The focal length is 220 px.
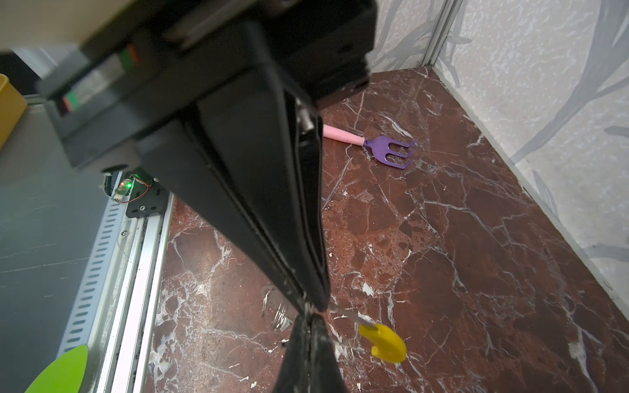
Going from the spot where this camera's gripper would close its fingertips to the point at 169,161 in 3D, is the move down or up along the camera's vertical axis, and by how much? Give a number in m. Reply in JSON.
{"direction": "up", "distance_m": 0.060}

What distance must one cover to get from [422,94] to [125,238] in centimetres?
75.7

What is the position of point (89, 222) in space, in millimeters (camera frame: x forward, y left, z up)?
(426, 419, -43)

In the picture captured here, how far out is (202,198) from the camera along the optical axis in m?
0.065

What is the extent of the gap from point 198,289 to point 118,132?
1.190 ft

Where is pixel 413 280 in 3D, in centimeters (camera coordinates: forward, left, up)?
(36.4, -17.7, -12.7)

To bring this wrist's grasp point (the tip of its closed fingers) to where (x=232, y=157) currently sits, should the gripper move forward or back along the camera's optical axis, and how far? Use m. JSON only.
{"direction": "back", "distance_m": 0.036}

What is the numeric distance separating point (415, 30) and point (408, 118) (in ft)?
0.936

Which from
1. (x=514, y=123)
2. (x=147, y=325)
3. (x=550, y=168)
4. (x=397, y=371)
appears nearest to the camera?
(x=397, y=371)

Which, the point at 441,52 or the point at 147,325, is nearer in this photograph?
the point at 147,325

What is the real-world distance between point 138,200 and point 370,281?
46.2 centimetres

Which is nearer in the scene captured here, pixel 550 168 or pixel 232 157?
pixel 232 157

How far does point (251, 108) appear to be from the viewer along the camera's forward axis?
0.053 metres

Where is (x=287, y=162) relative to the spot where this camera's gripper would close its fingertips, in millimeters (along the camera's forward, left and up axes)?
(-36, 4, 59)

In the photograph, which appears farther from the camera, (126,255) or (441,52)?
(441,52)

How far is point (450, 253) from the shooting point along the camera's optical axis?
0.384 m

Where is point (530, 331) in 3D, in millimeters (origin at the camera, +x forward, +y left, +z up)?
(326, -331, -184)

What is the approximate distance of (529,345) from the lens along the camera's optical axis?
0.317 m

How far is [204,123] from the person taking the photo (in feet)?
0.183

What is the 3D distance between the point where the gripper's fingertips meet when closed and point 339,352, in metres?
0.276

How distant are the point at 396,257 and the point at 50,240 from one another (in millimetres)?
629

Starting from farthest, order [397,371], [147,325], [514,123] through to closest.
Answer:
[514,123] > [147,325] > [397,371]

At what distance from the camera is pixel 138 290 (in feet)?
1.192

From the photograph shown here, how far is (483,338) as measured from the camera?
322 mm

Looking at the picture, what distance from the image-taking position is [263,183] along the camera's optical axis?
0.062m

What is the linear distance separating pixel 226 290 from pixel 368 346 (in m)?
0.232

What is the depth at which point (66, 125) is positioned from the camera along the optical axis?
0.065m
